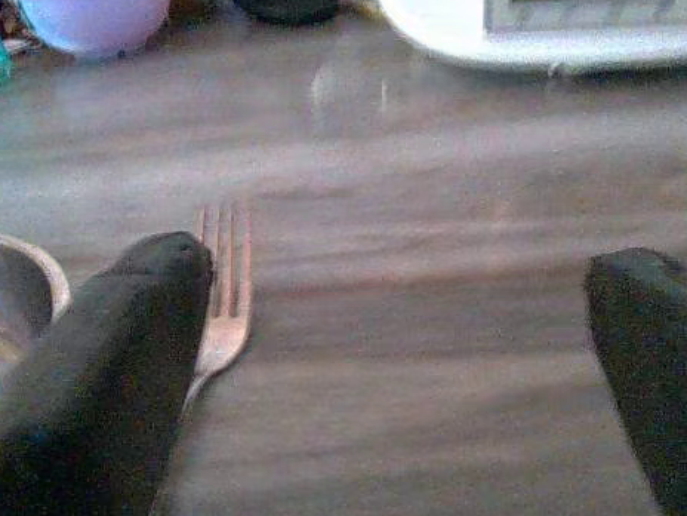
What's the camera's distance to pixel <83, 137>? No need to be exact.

~36 centimetres.

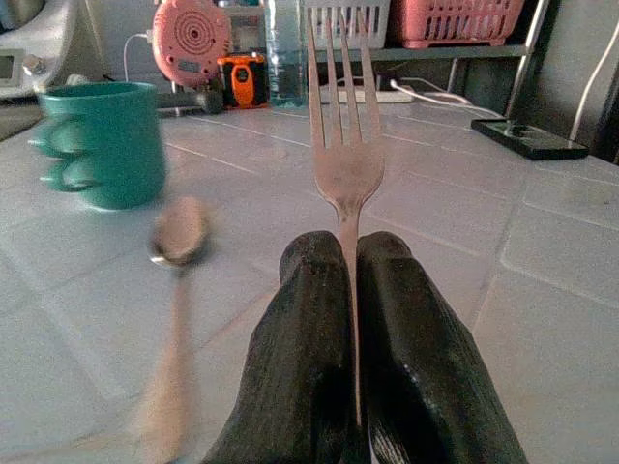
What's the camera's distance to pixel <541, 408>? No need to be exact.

~16 centimetres.

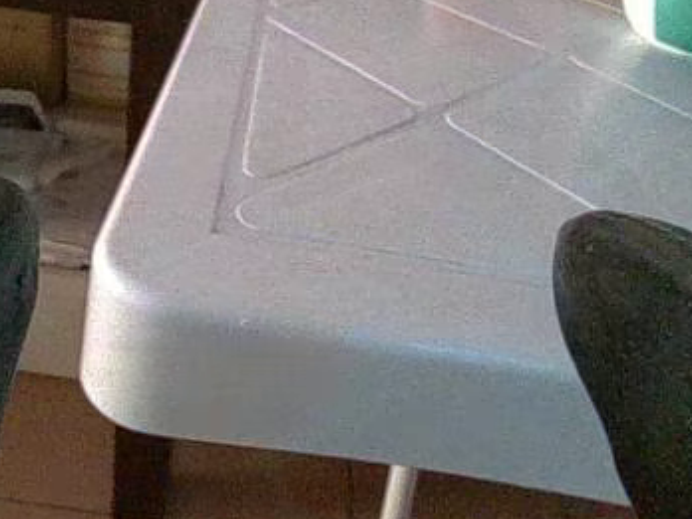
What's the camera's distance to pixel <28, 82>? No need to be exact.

~108 centimetres.

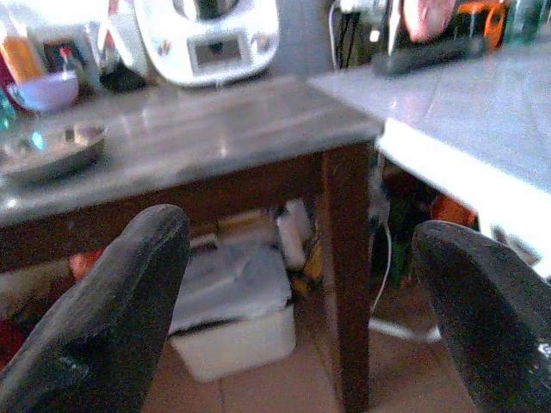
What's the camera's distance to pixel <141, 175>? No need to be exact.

~39 centimetres.

